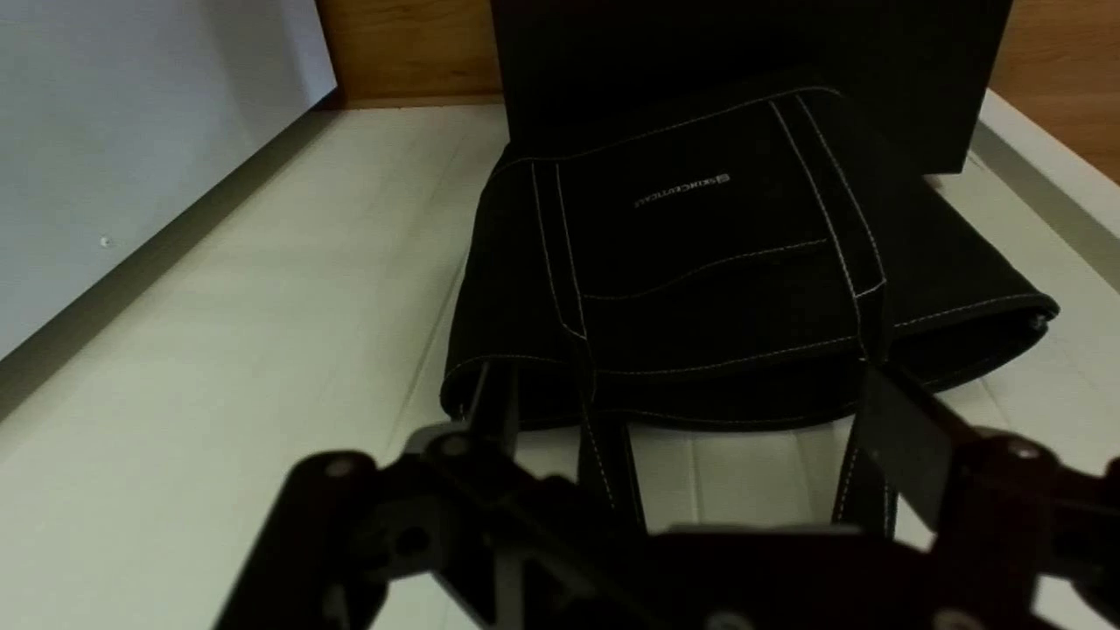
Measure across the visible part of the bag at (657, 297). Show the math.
Real size ≈ 45.9 cm
Endpoints: (441, 390), (925, 183)
Size in the image = √((925 − 441)² + (390 − 183)²) = 526 px
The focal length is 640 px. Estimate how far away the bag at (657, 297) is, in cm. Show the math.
Distance from the camera = focal length × real size ÷ size in the image = 640 × 45.9 ÷ 526 = 55.8 cm
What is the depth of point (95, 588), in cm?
46.4
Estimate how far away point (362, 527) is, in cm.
9.9
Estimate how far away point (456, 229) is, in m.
0.852
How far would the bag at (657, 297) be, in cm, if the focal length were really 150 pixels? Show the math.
Distance from the camera = focal length × real size ÷ size in the image = 150 × 45.9 ÷ 526 = 13.1 cm
